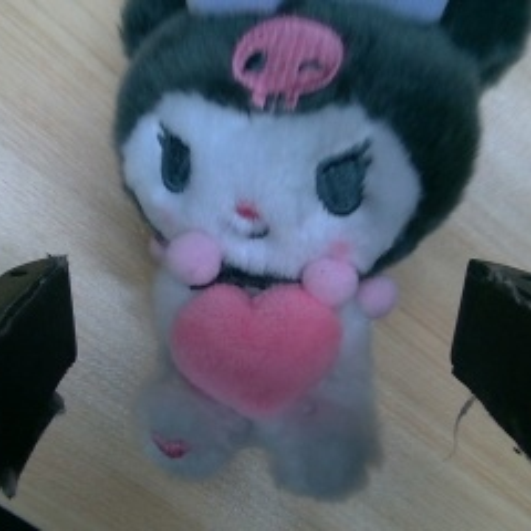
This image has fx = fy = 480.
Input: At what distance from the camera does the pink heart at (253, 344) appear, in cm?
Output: The pink heart at (253, 344) sits about 8.8 cm away.
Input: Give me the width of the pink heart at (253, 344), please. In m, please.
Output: Roughly 0.028 m.
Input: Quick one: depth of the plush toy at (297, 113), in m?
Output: Estimated at 0.081 m.
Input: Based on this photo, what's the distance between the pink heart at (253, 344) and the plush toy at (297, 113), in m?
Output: It comes to 0.041 m.
